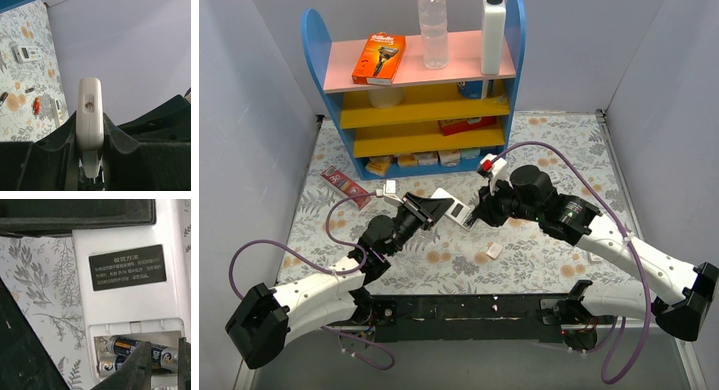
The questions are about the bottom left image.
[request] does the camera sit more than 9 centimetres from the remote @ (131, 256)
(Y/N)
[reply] Y
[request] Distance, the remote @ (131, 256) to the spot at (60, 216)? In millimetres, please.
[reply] My estimate is 37 millimetres.
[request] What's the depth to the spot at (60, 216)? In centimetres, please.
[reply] It's roughly 16.6 centimetres from the lens.
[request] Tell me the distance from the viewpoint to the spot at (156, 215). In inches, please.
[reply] Close to 6.1 inches.
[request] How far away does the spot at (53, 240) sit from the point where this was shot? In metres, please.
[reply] Around 0.456 metres.
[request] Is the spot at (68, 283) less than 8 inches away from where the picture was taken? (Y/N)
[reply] N
